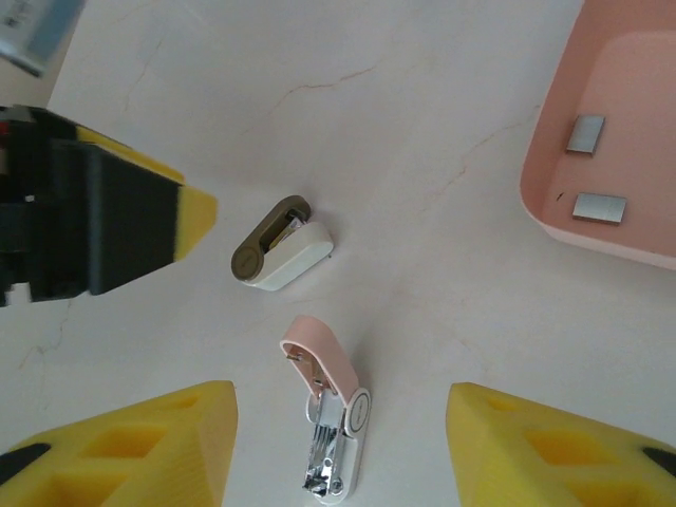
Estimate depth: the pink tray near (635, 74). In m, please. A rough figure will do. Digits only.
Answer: 0.21
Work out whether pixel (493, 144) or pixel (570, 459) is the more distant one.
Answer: pixel (493, 144)
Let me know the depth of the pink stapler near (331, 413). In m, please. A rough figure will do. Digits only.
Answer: 0.22
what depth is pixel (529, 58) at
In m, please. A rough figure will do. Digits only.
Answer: 0.24
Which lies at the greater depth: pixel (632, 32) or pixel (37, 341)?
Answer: pixel (37, 341)
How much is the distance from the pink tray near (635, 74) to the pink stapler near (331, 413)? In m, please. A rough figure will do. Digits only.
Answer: 0.23
